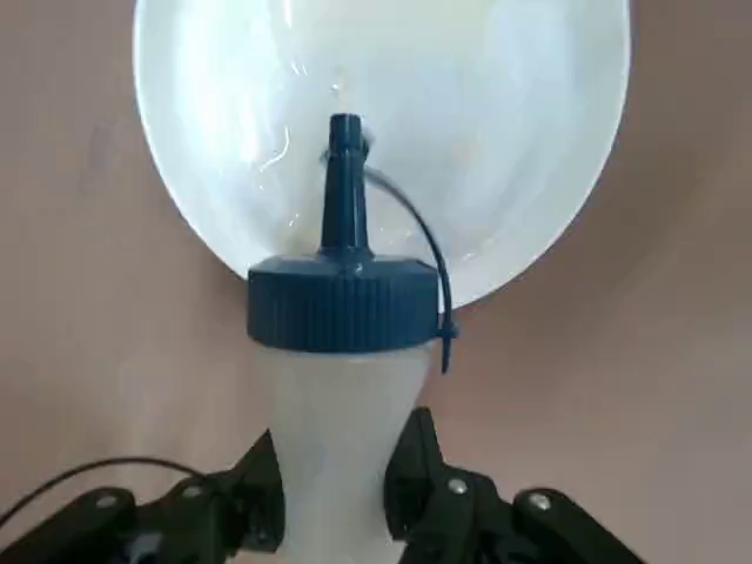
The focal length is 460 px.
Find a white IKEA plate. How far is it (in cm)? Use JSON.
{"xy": [489, 100], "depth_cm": 18.7}
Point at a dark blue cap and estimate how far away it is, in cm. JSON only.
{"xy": [343, 299], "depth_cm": 9.5}
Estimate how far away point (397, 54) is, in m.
0.177
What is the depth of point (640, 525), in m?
0.355
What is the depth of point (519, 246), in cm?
20.8
